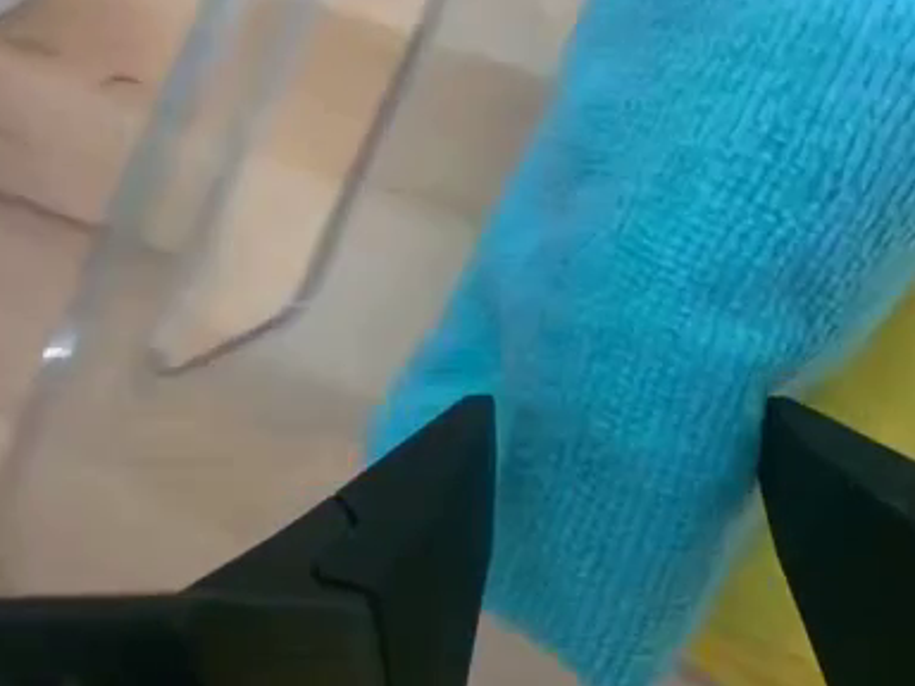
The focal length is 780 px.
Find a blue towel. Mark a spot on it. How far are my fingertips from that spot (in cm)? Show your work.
Where the fingertips would meet: pixel (648, 431), depth ≈ 10.9 cm
Blue towel: pixel (818, 70), depth ≈ 10.3 cm
Ahead = object depth − fingertip depth = 10.3 − 10.9 = -0.6 cm
Right of the fingertips ≈ 2.2 cm
Down from the fingertips ≈ -4.9 cm
Straight-line distance = √(ahead² + right² + down²) = √((-0.6)² + 2.2² + (-4.9)²) = 5.4 cm
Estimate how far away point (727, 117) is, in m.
0.106
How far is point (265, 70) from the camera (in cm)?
19.9
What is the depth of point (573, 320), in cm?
11.2
